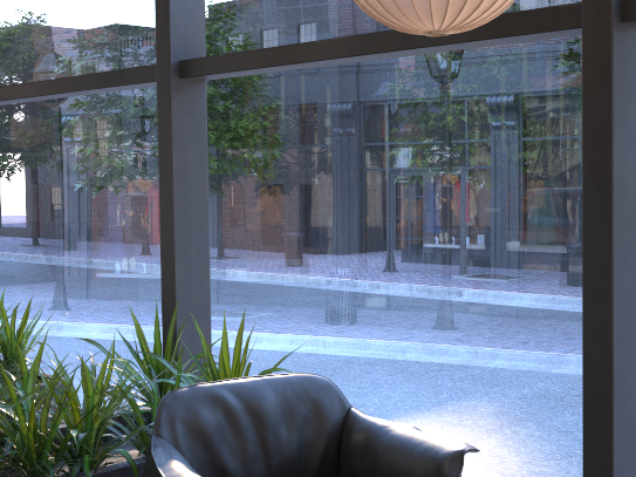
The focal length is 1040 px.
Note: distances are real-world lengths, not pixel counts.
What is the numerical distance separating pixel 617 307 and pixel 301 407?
118 centimetres

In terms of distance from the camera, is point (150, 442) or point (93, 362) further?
point (93, 362)

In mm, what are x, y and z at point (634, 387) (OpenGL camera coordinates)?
(960, -452, -3182)

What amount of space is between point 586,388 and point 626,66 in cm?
97

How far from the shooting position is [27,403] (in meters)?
3.53

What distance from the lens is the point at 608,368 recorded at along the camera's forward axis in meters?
3.09

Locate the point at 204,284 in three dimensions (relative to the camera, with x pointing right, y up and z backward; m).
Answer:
(-0.51, -0.20, -4.63)

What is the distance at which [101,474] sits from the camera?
11.5 feet

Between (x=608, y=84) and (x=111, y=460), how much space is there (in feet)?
7.59

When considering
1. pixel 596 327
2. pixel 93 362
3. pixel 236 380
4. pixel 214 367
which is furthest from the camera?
pixel 93 362

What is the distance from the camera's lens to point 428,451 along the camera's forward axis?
11.0 ft

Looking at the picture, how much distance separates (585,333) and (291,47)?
5.31 ft

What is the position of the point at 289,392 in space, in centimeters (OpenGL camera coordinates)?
(-10, -54, -369)

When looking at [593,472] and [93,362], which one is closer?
[593,472]

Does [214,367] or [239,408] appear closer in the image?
[239,408]

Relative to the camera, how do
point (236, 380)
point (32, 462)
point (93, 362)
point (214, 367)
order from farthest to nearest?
point (93, 362), point (214, 367), point (236, 380), point (32, 462)

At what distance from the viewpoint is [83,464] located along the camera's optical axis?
132 inches

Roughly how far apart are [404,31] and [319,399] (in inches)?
67.4

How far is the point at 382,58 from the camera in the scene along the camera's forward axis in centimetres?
385

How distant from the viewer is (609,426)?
10.2 feet

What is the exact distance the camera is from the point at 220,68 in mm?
4303

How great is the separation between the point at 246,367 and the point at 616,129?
70.3 inches

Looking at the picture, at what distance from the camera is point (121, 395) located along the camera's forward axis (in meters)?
3.64
